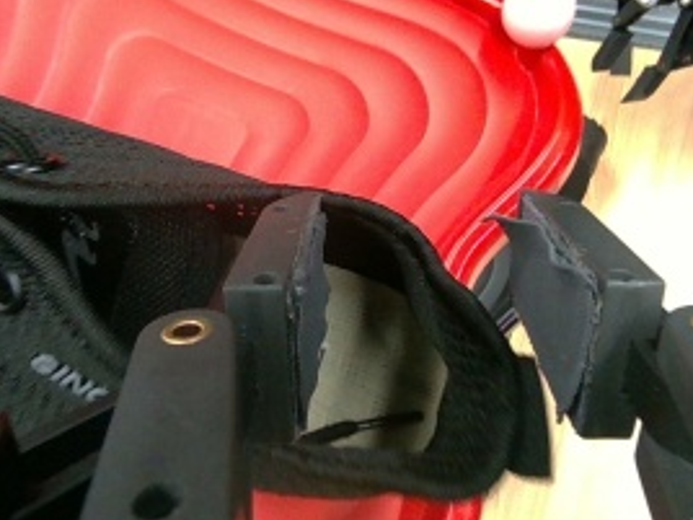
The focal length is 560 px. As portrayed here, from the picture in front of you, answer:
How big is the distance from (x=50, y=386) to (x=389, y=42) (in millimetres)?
194

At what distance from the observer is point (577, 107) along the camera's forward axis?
0.801 feet

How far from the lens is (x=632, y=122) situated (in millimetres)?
561

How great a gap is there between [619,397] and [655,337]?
0.011 m

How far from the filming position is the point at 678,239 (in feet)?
1.676

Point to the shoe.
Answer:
[27, 272]

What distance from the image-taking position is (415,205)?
24.5 cm

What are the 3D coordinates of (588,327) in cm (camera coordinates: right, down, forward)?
(3.6, 1.0, 8.0)

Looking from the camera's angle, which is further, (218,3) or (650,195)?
(650,195)

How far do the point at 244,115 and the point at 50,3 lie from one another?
3.47 inches

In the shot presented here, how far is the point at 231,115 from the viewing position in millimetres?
231

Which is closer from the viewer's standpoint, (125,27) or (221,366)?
(221,366)

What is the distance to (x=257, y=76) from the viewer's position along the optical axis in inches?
9.31

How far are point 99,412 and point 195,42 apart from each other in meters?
0.197

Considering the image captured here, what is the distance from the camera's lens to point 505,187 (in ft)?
0.787

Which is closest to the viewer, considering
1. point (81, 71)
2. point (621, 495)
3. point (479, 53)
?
point (81, 71)

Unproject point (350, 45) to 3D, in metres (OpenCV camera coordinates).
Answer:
(0.002, -0.096, 0.249)

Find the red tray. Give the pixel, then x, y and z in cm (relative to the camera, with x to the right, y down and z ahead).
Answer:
[259, 53], at (-3.7, -8.8, 23.9)

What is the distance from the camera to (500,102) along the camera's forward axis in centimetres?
25.9
